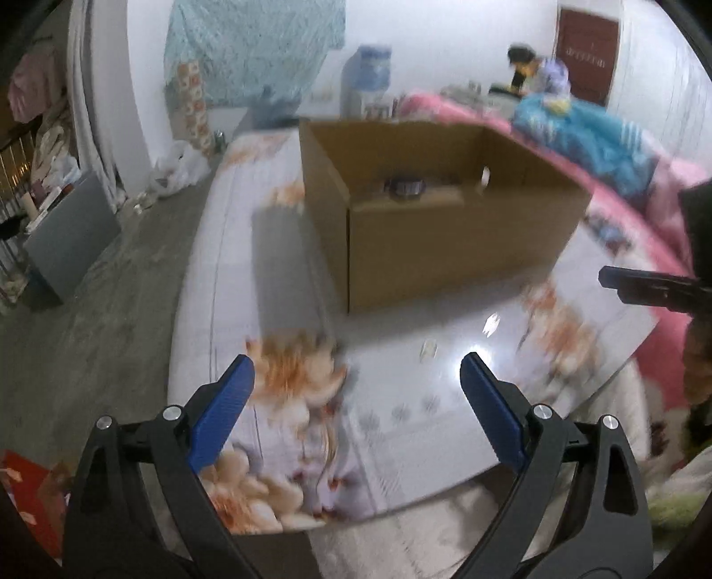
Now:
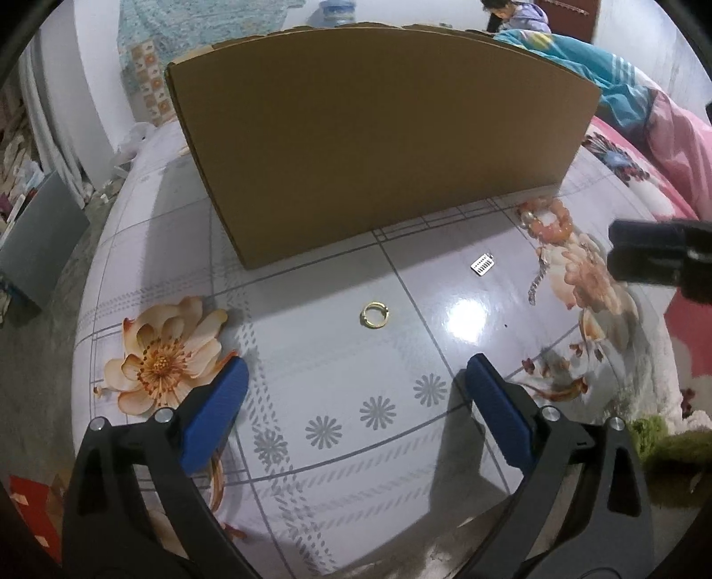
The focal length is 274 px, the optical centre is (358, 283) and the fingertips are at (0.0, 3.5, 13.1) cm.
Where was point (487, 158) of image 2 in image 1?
[503, 256]
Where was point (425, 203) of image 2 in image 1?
[461, 282]
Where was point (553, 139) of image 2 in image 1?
[551, 236]
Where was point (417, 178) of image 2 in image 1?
[460, 269]
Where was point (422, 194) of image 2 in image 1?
[460, 277]
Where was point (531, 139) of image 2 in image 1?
[533, 241]
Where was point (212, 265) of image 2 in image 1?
[319, 309]
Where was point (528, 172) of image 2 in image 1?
[530, 260]
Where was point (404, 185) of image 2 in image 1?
[451, 273]
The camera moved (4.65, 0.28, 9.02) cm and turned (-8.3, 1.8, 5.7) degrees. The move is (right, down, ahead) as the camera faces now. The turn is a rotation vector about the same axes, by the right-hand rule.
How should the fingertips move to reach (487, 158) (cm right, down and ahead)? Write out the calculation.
Match in image 1: (503, 256)
Lens distortion: too large to triangulate
Depth: about 14.2 cm
Right of the camera: about 7.9 cm
Down from the camera: about -7.7 cm
Offset = (right, down, depth) - fingertips = (7.9, -7.7, 14.2) - (0.0, 3.5, 13.1) = (7.9, -11.2, 1.1) cm
Would the fingertips close on that exact spot? no
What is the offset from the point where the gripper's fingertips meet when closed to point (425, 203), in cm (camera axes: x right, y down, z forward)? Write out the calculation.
Match in image 1: (461, 282)
Lens distortion: too large to triangulate
Depth: about 15.8 cm
Right of the camera: about 4.1 cm
Down from the camera: about -4.9 cm
Offset = (right, down, depth) - fingertips = (4.1, -4.9, 15.8) - (0.0, 3.5, 13.1) = (4.1, -8.4, 2.7) cm
Would the fingertips close on that exact spot? no
